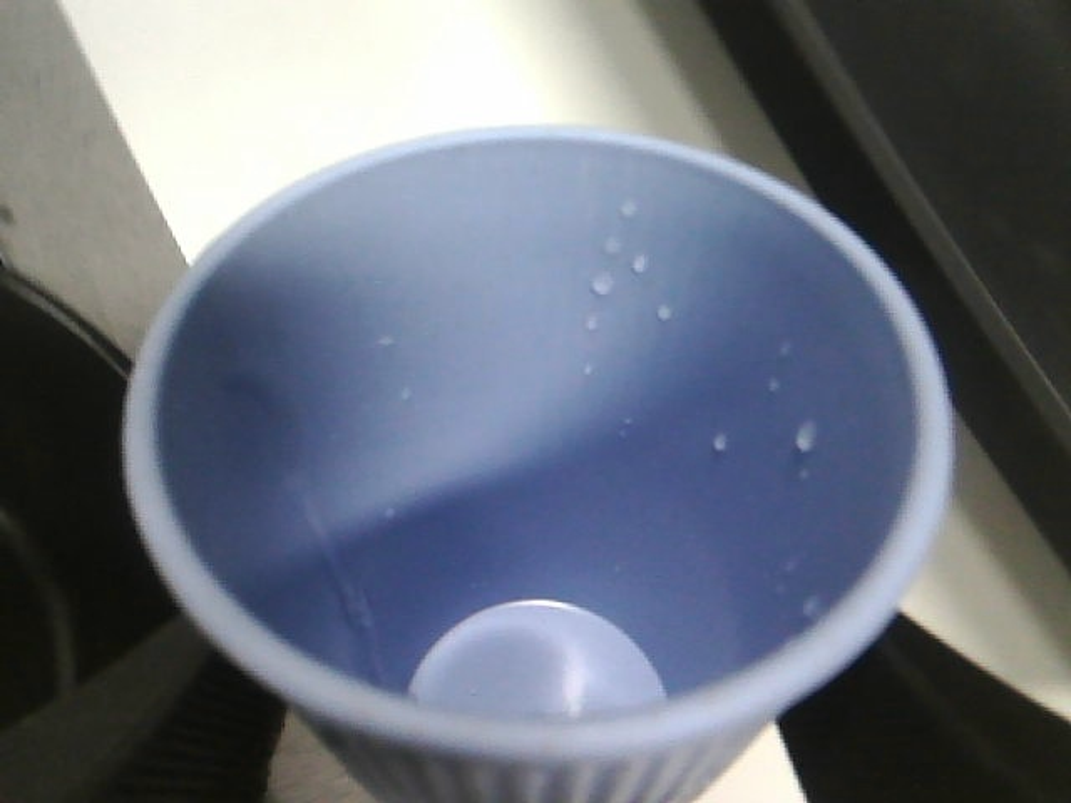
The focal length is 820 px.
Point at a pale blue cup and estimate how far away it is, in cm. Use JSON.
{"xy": [536, 435], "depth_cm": 15.8}
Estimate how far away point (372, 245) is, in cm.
12.8
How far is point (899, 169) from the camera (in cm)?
24.5
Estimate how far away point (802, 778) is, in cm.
10.3
